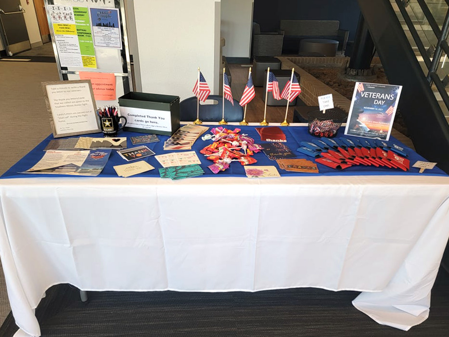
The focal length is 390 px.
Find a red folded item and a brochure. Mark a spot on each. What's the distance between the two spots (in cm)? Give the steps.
Red folded item: pixel (332, 163), depth ≈ 156.7 cm
Brochure: pixel (71, 162), depth ≈ 152.3 cm
Difference in the image plane ≈ 101.8 cm
Depth difference = 156.7 − 152.3 = 4.4 cm
Distance = √(difference in the image plane² + depth difference²) = √(101.8² + 4.4²) = 101.9 cm
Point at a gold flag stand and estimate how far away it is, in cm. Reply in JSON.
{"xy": [264, 113], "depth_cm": 188.9}
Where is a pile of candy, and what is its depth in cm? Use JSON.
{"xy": [229, 149], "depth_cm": 163.0}
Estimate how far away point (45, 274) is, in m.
1.551
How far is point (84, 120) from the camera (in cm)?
174.7
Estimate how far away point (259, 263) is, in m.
1.568
